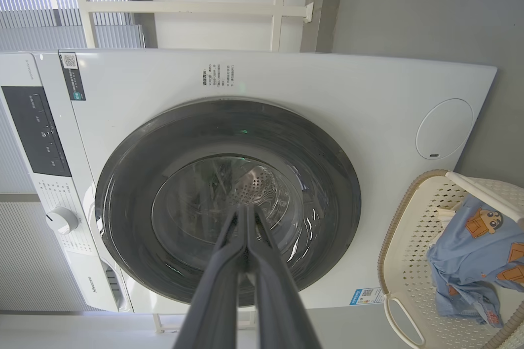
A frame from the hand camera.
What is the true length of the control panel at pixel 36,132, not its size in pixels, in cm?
14.8 centimetres.
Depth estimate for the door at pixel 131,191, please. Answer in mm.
395 millimetres.
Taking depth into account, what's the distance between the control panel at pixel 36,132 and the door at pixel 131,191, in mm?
180 millimetres.
